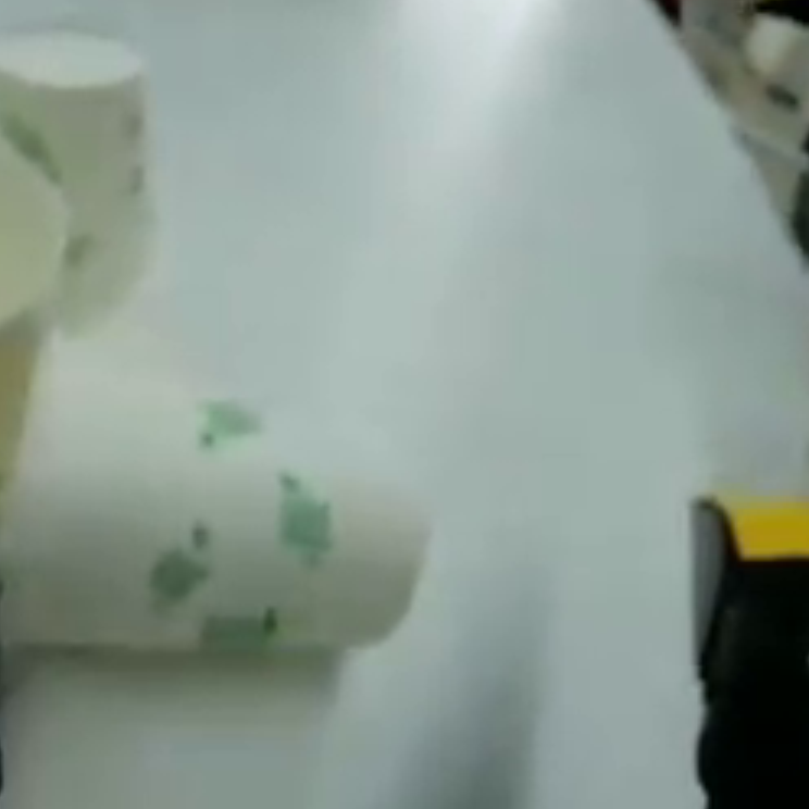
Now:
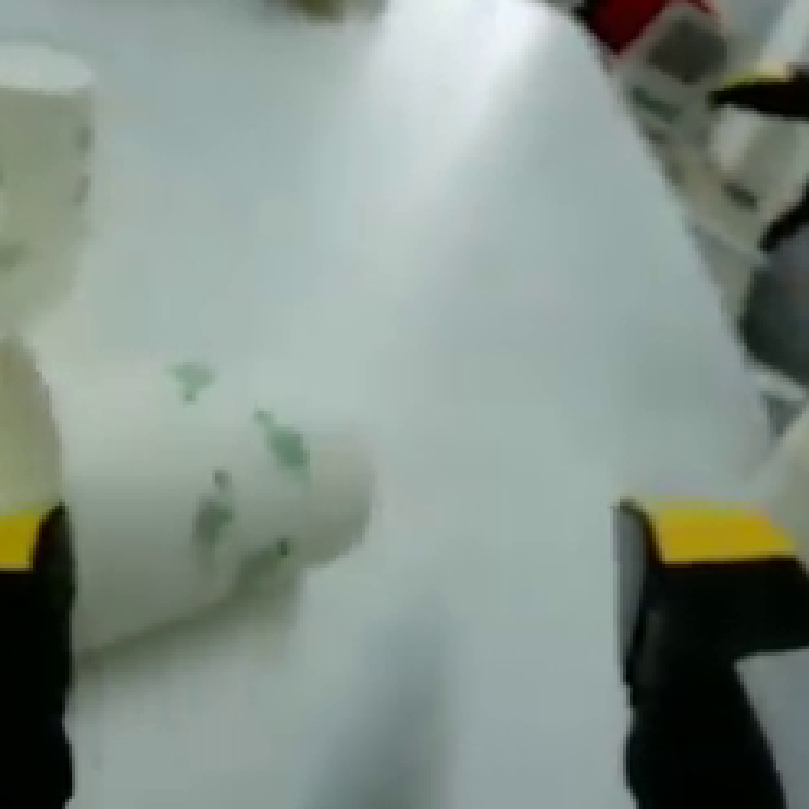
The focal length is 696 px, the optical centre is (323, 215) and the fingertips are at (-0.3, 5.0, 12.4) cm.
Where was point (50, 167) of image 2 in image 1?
[104, 160]
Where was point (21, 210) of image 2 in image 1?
[81, 208]
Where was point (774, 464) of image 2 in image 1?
out of view
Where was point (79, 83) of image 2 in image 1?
[127, 73]
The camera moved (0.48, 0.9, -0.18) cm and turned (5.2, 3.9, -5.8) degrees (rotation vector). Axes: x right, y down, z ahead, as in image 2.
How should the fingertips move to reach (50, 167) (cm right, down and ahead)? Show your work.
Same point in image 1: (104, 160)
Lens distortion: small
With the camera's turn undone = (104, 160) rotated by (-5.2, -3.9, 5.8) degrees = (56, 198)
Parallax in y = 198 - 167 = 31 px
Pixels from centre = 198 - 215 = -17 px
Depth = (focal length * move down - pixels from centre * move ahead) / parallax = (696 * 0.9 - (-17) * (-0.18)) / 31 = (626.4 - 3.06) / 31 = 623.34 / 31 = 20.1 cm
Right of the camera: about -8.4 cm
Down from the camera: about -1.4 cm
Offset = (right, down, depth) - fingertips = (-8.4, -1.4, 20.1) - (-0.3, 5.0, 12.4) = (-8.1, -6.4, 7.7) cm
Would closing now pinch that exact spot? no
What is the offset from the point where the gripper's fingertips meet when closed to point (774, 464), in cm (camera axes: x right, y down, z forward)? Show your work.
Same point in image 1: out of view, so can't triangulate
Depth: about 16.8 cm
Right of the camera: about 13.6 cm
Down from the camera: about 7.5 cm
Offset = (right, down, depth) - fingertips = (13.6, 7.5, 16.8) - (-0.3, 5.0, 12.4) = (13.9, 2.5, 4.4) cm
Would closing now pinch that exact spot? no
